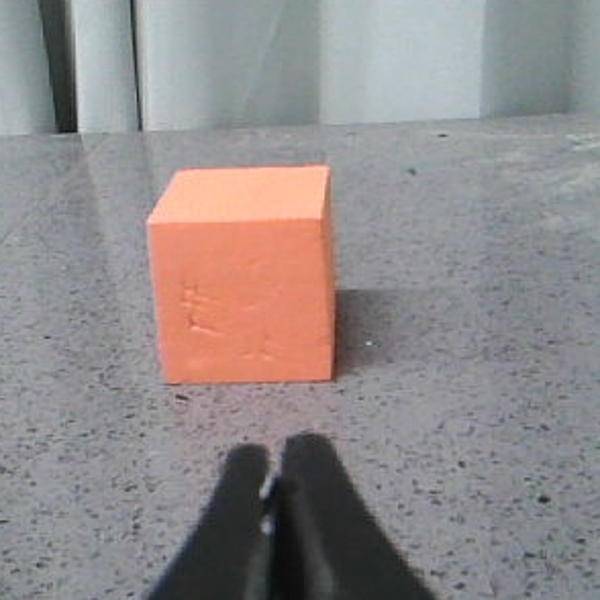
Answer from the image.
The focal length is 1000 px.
* **breadth of the orange cube (millimetres):** 61
